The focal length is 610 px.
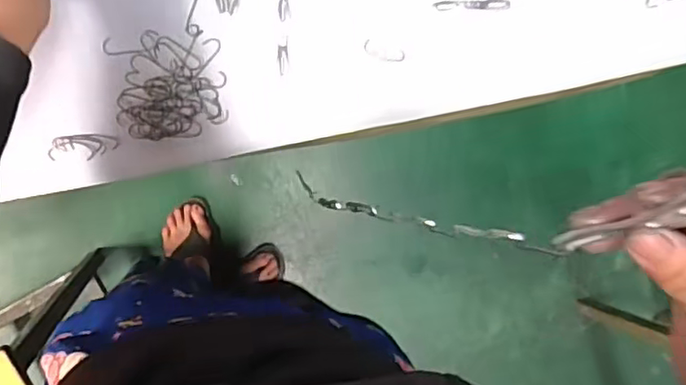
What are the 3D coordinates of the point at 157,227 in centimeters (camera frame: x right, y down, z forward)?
(-39.1, 7.5, 124.3)

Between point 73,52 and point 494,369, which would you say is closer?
point 73,52

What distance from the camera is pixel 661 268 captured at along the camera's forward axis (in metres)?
0.240

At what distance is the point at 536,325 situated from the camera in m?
1.399

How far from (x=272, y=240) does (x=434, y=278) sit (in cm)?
36.5

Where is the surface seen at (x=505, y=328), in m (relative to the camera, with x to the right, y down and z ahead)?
(0.340, 0.292, 1.429)

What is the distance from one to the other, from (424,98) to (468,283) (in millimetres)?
904

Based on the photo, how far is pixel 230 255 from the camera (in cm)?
129.2

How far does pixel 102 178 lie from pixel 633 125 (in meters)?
1.292

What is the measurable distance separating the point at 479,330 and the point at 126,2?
3.837 ft

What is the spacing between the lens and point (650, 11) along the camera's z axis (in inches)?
23.46

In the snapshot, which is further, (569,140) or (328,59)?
(569,140)

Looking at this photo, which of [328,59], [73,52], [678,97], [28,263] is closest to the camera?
[73,52]

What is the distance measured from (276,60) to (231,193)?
80.0cm

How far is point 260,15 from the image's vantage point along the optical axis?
20.16 inches

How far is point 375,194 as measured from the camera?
4.189 feet

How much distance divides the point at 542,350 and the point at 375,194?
504mm

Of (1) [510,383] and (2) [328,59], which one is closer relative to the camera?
(2) [328,59]

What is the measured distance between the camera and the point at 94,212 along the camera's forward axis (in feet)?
3.995

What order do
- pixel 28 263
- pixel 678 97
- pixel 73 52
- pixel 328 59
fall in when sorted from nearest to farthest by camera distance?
1. pixel 73 52
2. pixel 328 59
3. pixel 28 263
4. pixel 678 97

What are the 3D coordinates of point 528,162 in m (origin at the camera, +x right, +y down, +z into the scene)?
(0.410, -0.072, 1.485)

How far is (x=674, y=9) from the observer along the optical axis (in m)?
0.598

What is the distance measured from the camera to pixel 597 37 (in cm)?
59.4
